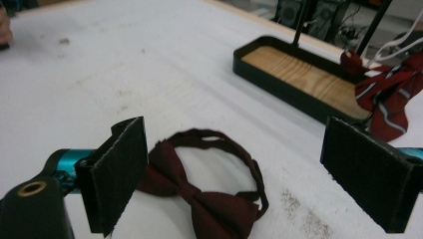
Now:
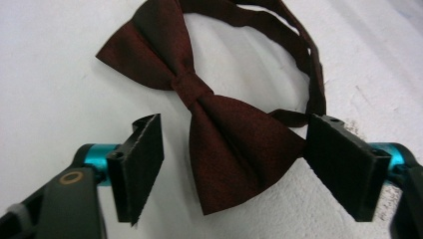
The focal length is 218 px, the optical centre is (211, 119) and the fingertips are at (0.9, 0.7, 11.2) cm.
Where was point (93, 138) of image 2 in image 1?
out of view
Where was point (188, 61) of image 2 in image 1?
[183, 175]
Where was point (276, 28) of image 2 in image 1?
[228, 145]
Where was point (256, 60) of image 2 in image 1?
[221, 166]
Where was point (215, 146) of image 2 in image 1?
[208, 222]
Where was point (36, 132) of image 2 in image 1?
out of view
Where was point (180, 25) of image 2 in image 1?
[174, 156]
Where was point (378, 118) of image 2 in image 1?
[300, 183]
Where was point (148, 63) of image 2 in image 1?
[159, 181]
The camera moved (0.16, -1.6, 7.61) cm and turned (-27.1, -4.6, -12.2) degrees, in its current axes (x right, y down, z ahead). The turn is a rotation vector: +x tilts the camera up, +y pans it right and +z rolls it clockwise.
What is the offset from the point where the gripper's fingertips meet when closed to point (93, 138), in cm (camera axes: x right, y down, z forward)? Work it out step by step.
Match in image 1: out of view, so can't triangulate
Estimated depth ≈ 12.1 cm
Right of the camera = (x − centre x) × depth ÷ focal length = (93 − 211) × 12.1 ÷ 218 = -6.5 cm
Down from the camera = (y − centre y) × depth ÷ focal length = (138 − 119) × 12.1 ÷ 218 = 1.1 cm
From the fingertips = (right, down, depth) − fingertips = (-6.5, 1.1, 12.1) − (0.9, 0.7, 11.2) = (-7.4, 0.4, 0.9) cm
If I closed now, would that point be between the fingertips? no
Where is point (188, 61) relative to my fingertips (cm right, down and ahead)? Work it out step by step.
Match in image 1: (183, 175)
Lens distortion: small, but the point shifts too little to triangulate reliably
Estimated depth ≈ 10.5 cm
Right of the camera = (x − centre x) × depth ÷ focal length = (188 − 211) × 10.5 ÷ 218 = -1.1 cm
Down from the camera = (y − centre y) × depth ÷ focal length = (61 − 119) × 10.5 ÷ 218 = -2.8 cm
From the fingertips = (right, down, depth) − fingertips = (-1.1, -2.8, 10.5) − (0.9, 0.7, 11.2) = (-2.0, -3.5, -0.7) cm
If I closed now, would that point be between the fingertips? no
